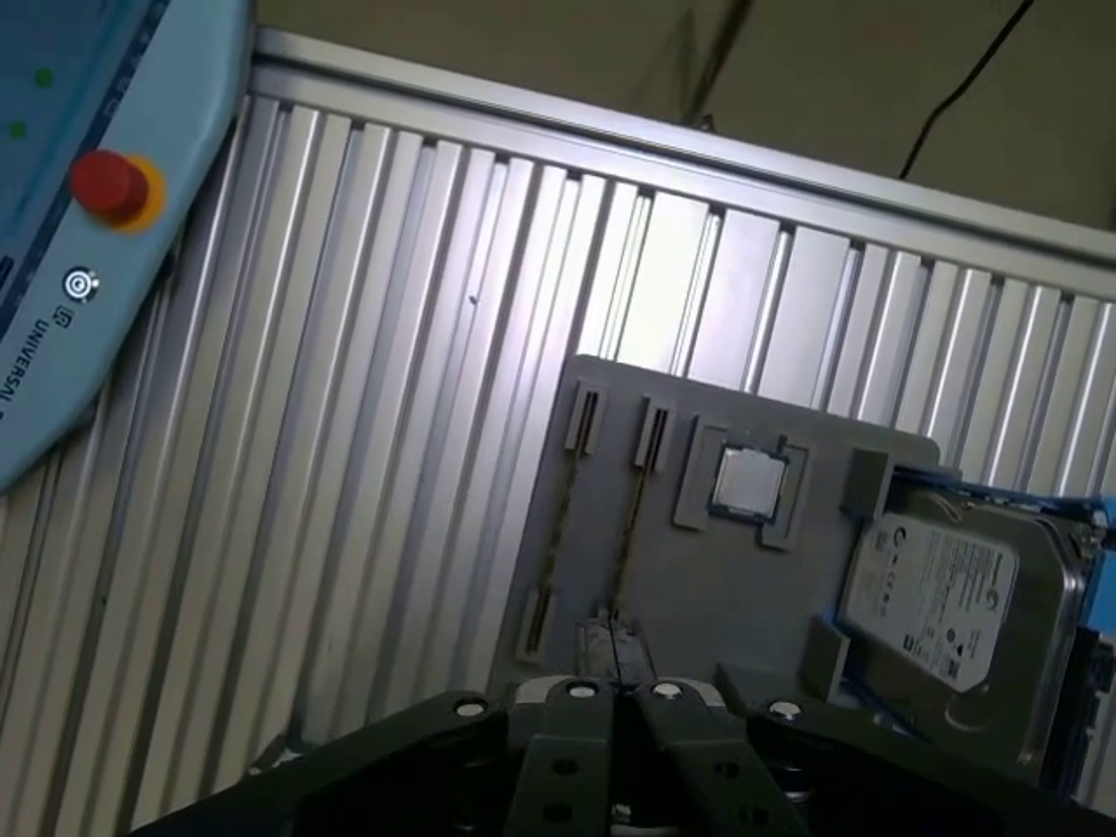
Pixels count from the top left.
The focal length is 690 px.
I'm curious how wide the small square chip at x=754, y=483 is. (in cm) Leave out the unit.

3.4

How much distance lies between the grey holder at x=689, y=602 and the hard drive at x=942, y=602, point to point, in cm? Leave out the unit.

12.5

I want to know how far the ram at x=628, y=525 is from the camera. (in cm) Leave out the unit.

36.2

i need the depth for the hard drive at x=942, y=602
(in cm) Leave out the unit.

28.1

